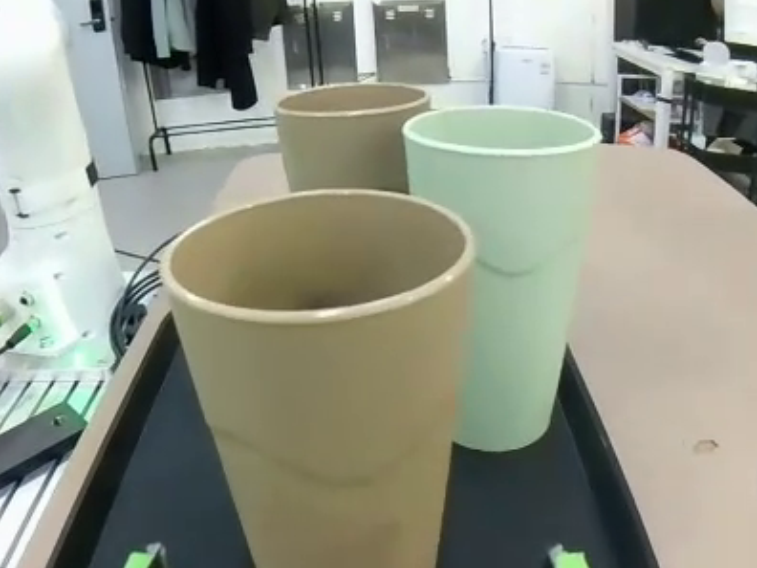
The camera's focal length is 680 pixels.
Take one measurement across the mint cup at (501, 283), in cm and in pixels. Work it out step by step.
Real size ~ 17.3 cm
Edge pixels: (501, 108), (501, 450)
Apparent size = 450 - 108 = 342 px
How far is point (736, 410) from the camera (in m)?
0.35
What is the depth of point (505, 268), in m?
0.28
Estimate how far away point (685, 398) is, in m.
0.37
